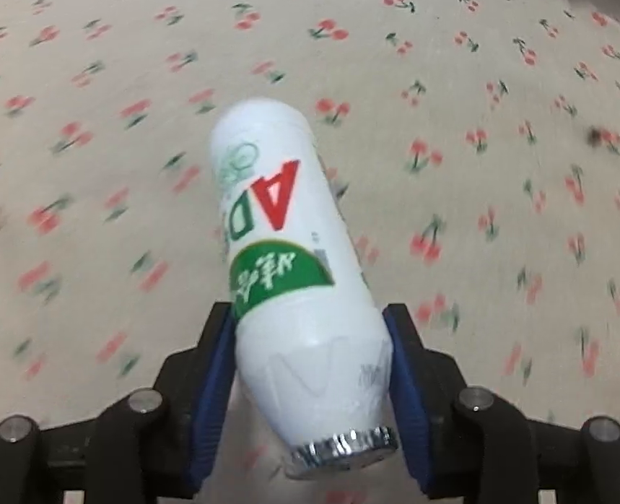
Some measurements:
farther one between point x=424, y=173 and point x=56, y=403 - point x=424, y=173
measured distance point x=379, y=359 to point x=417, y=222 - 3.6 in
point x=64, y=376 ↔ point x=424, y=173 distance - 6.4 in
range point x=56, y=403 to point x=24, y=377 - 0.7 in
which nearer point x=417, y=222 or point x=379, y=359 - point x=379, y=359
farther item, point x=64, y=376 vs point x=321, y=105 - point x=321, y=105
